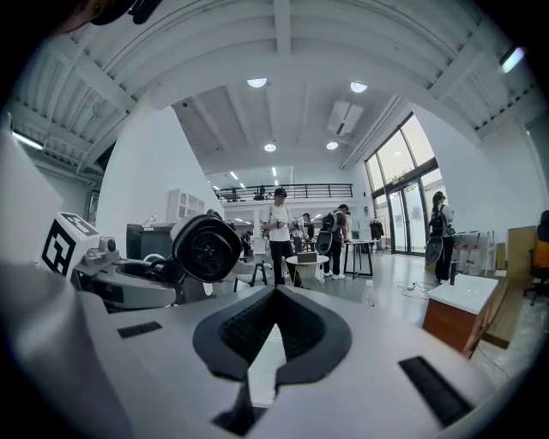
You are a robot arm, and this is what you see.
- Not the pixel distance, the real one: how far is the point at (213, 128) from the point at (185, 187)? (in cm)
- 291.9 cm
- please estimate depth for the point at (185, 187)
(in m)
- 2.491 m
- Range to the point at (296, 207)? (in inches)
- 223.1 in
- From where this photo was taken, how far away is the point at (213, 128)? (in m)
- 3.809 m
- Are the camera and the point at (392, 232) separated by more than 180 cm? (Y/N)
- Y
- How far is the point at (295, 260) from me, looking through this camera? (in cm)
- 137.8 cm
